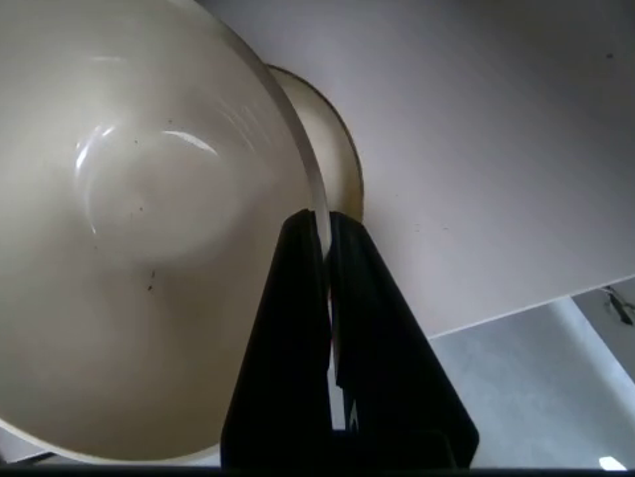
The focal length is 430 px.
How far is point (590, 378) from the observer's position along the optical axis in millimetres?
505

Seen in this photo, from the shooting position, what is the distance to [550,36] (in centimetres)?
19.1

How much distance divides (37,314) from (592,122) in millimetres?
233

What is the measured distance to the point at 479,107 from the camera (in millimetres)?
197

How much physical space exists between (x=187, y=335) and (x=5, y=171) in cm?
9.3

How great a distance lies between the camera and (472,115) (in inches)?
7.76

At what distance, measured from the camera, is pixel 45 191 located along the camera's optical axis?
0.17 m

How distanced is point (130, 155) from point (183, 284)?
0.191 ft

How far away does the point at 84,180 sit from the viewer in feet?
0.58

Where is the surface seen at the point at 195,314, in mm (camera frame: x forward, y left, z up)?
(176, 51, -31)

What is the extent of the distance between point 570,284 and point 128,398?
6.86 inches

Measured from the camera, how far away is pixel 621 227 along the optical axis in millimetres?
171

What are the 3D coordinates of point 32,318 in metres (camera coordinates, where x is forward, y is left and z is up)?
(0.161, 0.111, -0.031)

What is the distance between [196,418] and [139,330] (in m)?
0.05

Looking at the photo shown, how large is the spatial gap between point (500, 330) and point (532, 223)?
403mm

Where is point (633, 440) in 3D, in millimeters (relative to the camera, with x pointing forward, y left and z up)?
(485, -338, -217)

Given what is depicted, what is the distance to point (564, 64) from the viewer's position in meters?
0.19

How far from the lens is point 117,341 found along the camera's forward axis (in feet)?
0.56
